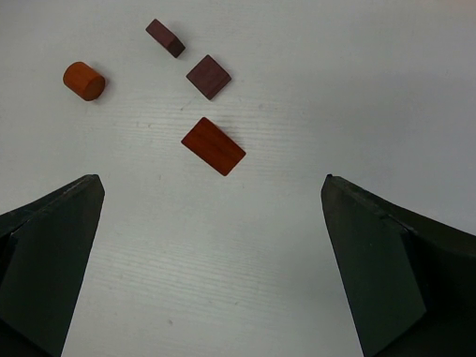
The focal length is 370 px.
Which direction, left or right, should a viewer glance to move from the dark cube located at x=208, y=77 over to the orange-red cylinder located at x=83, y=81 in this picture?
left
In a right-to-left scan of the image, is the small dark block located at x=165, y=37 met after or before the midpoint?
after
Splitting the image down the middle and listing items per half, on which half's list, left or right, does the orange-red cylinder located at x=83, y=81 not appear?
right
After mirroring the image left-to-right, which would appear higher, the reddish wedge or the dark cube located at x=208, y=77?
the dark cube
